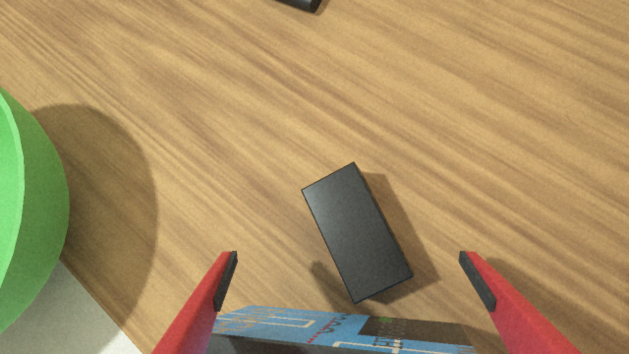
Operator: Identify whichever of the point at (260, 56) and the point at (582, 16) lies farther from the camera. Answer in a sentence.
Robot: Of the point at (260, 56) and the point at (582, 16), the camera is farther from the point at (260, 56).
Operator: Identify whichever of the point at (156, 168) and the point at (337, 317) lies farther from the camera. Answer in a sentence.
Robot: Of the point at (156, 168) and the point at (337, 317), the camera is farther from the point at (156, 168).
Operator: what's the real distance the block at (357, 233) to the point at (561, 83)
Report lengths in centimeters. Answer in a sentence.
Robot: The point at (561, 83) lies at a distance from the block at (357, 233) of about 10.8 centimeters.
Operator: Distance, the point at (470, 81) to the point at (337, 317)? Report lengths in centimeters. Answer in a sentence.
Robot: The segment joining the point at (470, 81) and the point at (337, 317) has a length of 11.8 centimeters.
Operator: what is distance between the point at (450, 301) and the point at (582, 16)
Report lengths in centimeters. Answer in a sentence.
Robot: The distance of the point at (450, 301) from the point at (582, 16) is about 13.4 centimeters.
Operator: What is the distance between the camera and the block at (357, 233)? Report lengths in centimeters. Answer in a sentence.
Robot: From the viewpoint of this photo, the block at (357, 233) is 14.8 centimeters away.
